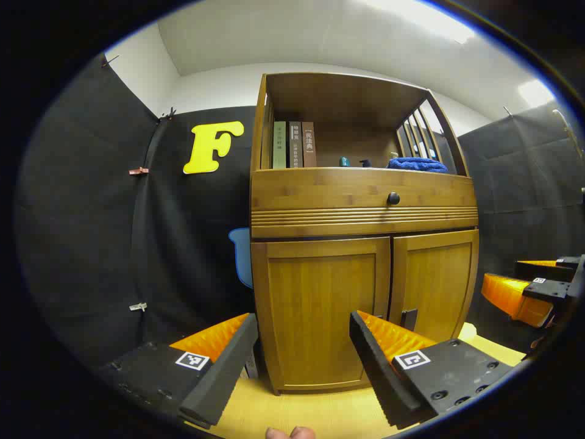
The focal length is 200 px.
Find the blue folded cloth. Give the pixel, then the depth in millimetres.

column 416, row 165, 442 millimetres

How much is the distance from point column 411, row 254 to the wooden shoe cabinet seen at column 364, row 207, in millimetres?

158 millimetres

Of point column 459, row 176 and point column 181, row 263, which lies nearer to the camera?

point column 459, row 176

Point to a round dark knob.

column 393, row 198

